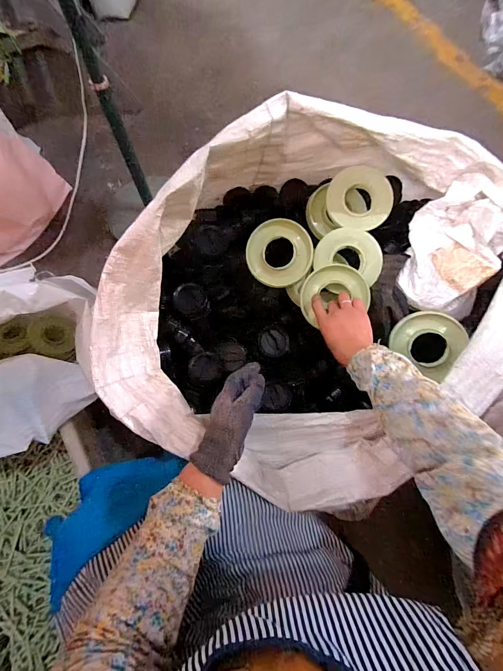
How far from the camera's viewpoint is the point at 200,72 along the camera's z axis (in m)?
1.464

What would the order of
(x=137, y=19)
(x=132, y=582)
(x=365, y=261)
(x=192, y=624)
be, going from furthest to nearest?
(x=137, y=19) > (x=365, y=261) > (x=192, y=624) > (x=132, y=582)

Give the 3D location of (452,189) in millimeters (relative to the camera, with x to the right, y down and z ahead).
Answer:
(359, -261, 570)

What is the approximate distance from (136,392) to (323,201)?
52.5cm

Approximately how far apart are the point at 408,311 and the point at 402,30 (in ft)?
6.951

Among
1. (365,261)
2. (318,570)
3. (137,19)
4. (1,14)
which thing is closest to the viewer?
(318,570)

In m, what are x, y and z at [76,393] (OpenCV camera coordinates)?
(-0.335, 0.110, 0.610)

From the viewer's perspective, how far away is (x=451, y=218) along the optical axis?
1.920 feet

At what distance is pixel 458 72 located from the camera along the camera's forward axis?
1.736 metres

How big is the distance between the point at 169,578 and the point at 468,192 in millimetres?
724

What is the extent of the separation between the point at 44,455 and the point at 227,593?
70.7cm

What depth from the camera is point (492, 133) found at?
132.8 cm

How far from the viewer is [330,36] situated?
1.709m

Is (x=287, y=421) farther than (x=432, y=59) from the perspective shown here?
No

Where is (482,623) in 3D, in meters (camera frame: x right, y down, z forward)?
(0.160, 0.199, 0.221)

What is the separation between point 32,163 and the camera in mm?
996

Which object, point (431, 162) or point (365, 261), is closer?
point (431, 162)

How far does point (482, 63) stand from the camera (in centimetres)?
174.1

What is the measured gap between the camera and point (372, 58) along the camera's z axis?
67.67 inches

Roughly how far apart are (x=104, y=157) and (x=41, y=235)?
1.249 feet

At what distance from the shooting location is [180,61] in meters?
1.439

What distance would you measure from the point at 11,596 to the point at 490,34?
3.070 meters

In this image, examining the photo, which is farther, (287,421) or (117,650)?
(287,421)
